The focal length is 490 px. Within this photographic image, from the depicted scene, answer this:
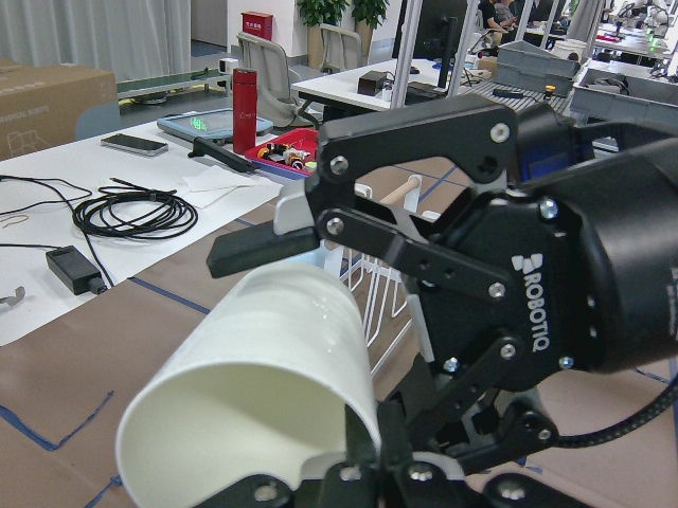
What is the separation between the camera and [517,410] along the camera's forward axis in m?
0.194

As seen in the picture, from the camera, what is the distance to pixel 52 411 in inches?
19.53

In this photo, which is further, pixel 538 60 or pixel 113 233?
pixel 538 60

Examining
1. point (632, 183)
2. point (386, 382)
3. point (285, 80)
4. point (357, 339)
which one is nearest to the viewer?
point (632, 183)

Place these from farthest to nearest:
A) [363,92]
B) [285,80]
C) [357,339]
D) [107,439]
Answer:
[285,80]
[363,92]
[107,439]
[357,339]

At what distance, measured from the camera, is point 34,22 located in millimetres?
3262

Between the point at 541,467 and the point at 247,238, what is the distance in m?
0.477

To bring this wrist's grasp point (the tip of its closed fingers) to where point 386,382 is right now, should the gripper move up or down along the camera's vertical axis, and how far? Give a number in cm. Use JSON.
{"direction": "down", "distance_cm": 9.3}

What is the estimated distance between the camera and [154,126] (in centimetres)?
147.5

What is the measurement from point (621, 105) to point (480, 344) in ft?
6.478

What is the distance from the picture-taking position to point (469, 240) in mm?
160

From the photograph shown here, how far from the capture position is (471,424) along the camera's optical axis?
7.96 inches

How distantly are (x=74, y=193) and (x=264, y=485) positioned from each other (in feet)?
3.682

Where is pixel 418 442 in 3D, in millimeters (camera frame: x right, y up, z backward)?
(30, -72, -190)

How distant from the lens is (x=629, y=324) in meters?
0.146

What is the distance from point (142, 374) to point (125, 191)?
2.074 feet

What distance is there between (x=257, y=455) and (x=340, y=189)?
10.4 cm

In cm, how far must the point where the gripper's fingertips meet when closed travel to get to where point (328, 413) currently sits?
3.2

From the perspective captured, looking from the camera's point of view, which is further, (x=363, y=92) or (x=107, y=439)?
(x=363, y=92)

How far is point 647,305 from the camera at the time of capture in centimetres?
14.4

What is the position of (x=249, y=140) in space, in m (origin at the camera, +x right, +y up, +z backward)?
(-0.255, 0.322, -1.361)

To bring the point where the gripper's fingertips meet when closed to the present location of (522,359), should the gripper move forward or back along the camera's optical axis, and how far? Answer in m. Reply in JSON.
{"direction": "forward", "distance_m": 0.019}

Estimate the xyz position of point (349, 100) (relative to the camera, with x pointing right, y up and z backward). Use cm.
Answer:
(3.1, 65.5, -205.8)

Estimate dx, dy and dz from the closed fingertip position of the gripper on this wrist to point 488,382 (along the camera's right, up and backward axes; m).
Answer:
(0.040, 0.012, -0.015)

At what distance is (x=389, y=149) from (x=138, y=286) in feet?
2.051

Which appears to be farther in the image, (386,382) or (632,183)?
(386,382)

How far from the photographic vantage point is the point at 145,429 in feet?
0.510
